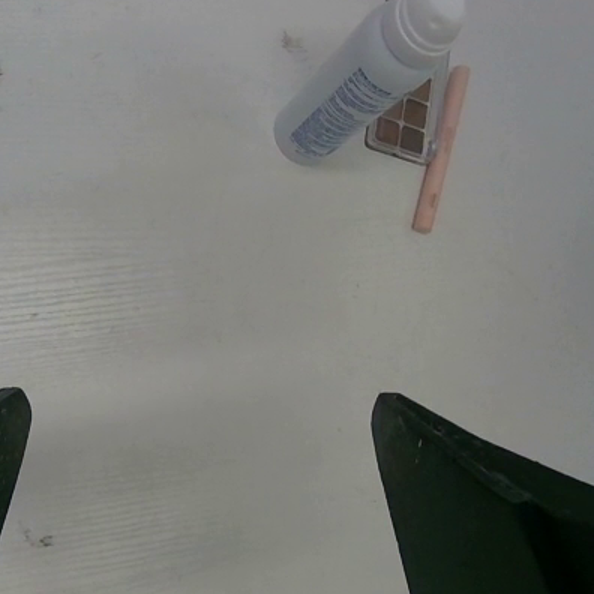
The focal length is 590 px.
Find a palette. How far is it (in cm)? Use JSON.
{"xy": [402, 134], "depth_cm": 41.3}
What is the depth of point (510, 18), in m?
0.453
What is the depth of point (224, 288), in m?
0.374
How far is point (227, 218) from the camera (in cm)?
37.8
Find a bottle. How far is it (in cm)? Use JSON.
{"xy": [393, 51], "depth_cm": 26.9}
